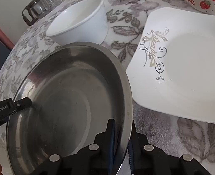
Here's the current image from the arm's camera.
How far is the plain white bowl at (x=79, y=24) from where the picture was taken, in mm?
156 mm
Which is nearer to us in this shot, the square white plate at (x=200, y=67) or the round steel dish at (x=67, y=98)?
The square white plate
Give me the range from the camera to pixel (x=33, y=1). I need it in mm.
431 mm
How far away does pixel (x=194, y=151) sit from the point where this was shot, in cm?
9.0 cm
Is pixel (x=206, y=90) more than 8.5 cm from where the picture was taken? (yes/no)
Yes
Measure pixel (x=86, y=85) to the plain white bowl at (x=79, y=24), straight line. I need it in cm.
8.6 cm
